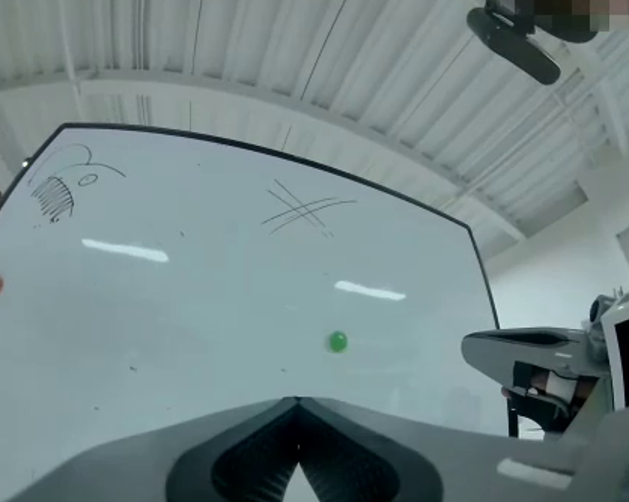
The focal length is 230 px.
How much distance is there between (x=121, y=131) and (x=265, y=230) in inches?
16.65

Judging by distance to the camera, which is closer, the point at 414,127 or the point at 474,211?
the point at 414,127

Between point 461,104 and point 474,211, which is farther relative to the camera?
point 474,211

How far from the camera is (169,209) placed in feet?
1.121

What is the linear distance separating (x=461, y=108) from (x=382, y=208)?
1988mm

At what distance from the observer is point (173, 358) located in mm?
235

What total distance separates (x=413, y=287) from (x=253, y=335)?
34.2 centimetres

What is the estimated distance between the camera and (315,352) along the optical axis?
31.0 centimetres

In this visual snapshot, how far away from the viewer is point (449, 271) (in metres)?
0.545

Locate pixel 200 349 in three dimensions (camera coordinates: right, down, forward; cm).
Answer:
(-14.8, 12.5, 25.4)

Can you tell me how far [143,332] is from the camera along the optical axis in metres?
0.235

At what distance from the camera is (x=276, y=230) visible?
0.398 metres

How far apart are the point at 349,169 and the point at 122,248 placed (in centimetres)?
226.9

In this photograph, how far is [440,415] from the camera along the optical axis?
327 mm

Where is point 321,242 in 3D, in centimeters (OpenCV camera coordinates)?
(1.3, -1.6, 42.2)

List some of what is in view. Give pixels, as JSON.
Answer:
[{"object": "black scribble", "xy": [56, 194]}]

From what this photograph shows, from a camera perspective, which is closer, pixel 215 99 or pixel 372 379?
pixel 372 379

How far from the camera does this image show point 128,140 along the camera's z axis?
0.389 meters
